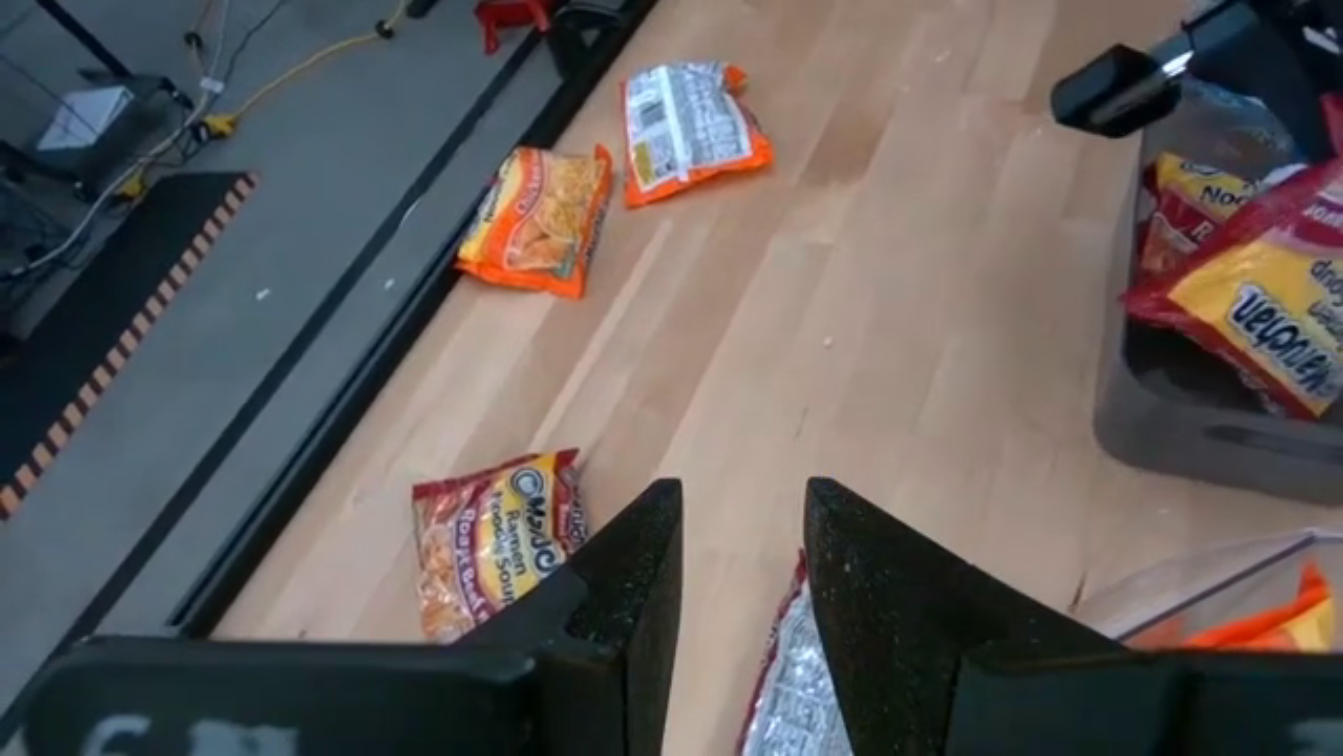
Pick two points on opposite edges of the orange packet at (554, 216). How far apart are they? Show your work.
Actual span ≈ 9.3 cm
Edge pixels: (486, 197), (599, 229)
Apparent span = √((599 - 486)² + (229 - 197)²) = 117 px
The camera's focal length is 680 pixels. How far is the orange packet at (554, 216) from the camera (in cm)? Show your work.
Distance = focal length · actual span / apparent span = 680 · 9.3 / 117 = 54.1 cm
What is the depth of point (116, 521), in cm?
166.9
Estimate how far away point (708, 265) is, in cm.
51.0
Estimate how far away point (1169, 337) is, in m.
0.385
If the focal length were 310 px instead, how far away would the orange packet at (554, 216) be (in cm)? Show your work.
Distance = focal length · actual span / apparent span = 310 · 9.3 / 117 = 24.6 cm
